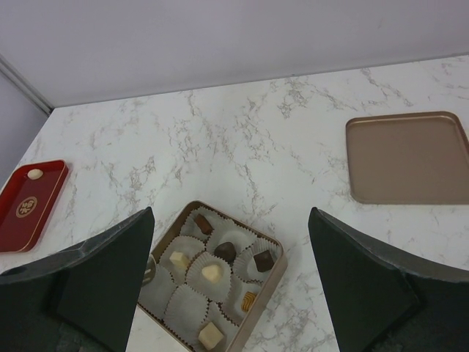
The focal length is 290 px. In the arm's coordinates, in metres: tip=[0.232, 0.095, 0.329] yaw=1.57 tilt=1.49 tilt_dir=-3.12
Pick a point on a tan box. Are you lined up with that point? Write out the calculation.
Tan box: at (267, 289)
Spot straight below the gripper: (293, 320)
Error right in the image ≈ -0.027 m
Error up in the image ≈ 0.034 m
Image right, in the arm's axes = (cos(yaw), sin(yaw)) = (cos(1.57), sin(1.57)) = (0.001, 1.000)
Image up, in the arm's axes = (-sin(yaw), cos(yaw)) = (-1.000, 0.001)
Move = error right * image right + error up * image up = -0.027 * (0.001, 1.000) + 0.034 * (-1.000, 0.001) = (-0.034, -0.027) m
Target = tip + move = (0.232, 0.095) + (-0.034, -0.027) = (0.198, 0.068) m
Distance to move = sqrt((-0.034)^2 + (-0.027)^2) = 0.043 m
Lined up (within 0.02 m)? 0.043 >= 0.02, so no
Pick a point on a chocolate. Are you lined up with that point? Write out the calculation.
Chocolate: at (264, 260)
Spot straight below the gripper: (293, 320)
Error right in the image ≈ -0.032 m
Error up in the image ≈ 0.081 m
Image right, in the arm's axes = (cos(yaw), sin(yaw)) = (cos(1.57), sin(1.57)) = (0.001, 1.000)
Image up, in the arm's axes = (-sin(yaw), cos(yaw)) = (-1.000, 0.001)
Move = error right * image right + error up * image up = -0.032 * (0.001, 1.000) + 0.081 * (-1.000, 0.001) = (-0.081, -0.032) m
Target = tip + move = (0.232, 0.095) + (-0.081, -0.032) = (0.151, 0.063) m
Distance to move = sqrt((-0.081)^2 + (-0.032)^2) = 0.087 m
Lined up (within 0.02 m)? 0.087 >= 0.02, so no
